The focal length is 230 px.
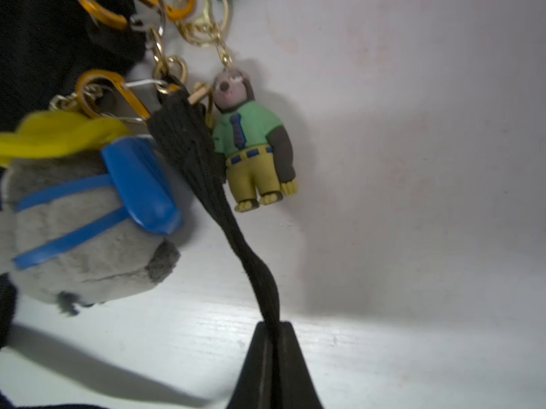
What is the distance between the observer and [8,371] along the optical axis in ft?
0.49

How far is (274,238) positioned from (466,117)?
0.326 ft

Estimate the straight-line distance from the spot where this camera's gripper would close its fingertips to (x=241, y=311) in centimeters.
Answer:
3.2

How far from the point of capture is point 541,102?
97mm

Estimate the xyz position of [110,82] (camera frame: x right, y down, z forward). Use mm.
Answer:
(-75, -53, 105)

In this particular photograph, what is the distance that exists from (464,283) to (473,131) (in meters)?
0.06

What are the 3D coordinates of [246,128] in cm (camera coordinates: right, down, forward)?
(-1.1, -2.9, 9.5)

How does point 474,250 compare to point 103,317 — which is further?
point 103,317

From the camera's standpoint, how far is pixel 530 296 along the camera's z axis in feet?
0.33

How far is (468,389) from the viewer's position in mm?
108

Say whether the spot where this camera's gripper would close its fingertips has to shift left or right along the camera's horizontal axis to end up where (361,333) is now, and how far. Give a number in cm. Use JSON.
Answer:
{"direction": "right", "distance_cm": 4.4}

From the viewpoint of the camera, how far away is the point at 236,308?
123mm

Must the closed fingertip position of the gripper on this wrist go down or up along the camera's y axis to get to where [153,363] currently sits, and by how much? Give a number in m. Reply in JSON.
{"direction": "down", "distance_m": 0.036}

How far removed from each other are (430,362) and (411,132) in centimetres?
10.1

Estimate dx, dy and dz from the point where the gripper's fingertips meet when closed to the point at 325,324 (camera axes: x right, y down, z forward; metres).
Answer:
(0.027, 0.006, 0.021)

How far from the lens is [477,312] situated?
0.10 m

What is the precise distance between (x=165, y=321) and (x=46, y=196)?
8.5cm

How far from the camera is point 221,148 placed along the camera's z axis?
0.328 ft

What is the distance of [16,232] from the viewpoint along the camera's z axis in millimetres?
75

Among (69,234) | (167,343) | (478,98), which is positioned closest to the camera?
(69,234)

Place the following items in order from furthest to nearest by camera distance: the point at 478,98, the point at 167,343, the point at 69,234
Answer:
1. the point at 167,343
2. the point at 478,98
3. the point at 69,234

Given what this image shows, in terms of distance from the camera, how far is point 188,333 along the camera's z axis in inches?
5.06

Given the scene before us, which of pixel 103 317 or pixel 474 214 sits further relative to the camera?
pixel 103 317

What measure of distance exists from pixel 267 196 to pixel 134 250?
55mm

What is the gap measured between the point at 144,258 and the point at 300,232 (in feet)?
0.23

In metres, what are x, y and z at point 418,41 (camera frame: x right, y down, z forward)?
(0.064, -0.067, 0.102)
